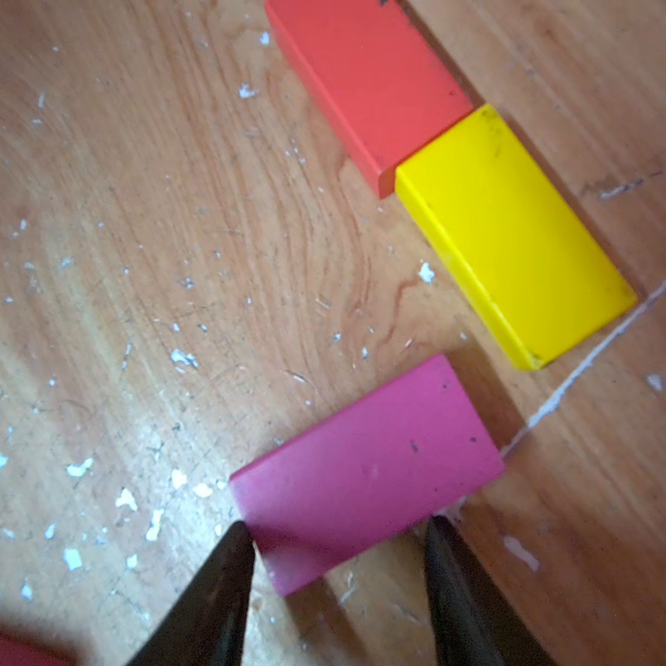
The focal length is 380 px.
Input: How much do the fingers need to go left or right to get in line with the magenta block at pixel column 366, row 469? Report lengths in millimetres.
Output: right: 5 mm
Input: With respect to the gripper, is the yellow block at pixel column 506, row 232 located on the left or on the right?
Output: right
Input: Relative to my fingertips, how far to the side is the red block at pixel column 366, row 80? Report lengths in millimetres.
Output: right: 6 mm
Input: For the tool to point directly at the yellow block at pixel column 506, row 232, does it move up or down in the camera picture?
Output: up
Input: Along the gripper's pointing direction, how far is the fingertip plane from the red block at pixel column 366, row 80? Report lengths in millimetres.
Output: roughly 60 mm
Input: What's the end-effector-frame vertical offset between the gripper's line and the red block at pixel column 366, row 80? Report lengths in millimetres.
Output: up: 99 mm
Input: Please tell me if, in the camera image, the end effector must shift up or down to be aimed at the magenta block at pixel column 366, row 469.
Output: up
